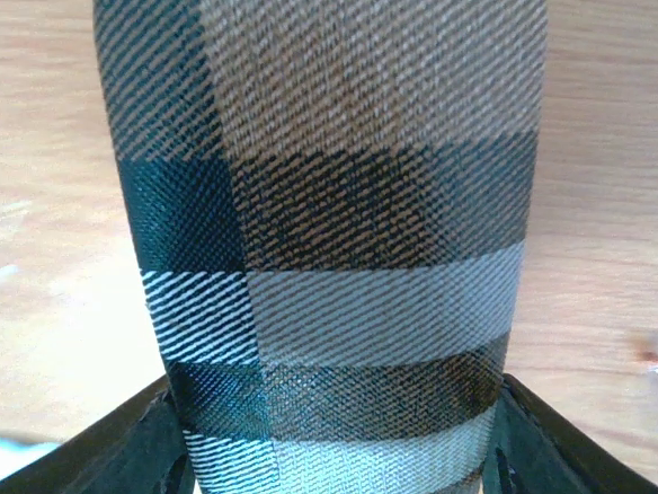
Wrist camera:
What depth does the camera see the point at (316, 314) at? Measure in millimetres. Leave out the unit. 69
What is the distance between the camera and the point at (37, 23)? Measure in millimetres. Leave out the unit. 100
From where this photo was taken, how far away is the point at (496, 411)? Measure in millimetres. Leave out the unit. 86
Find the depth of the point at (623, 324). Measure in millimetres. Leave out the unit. 122
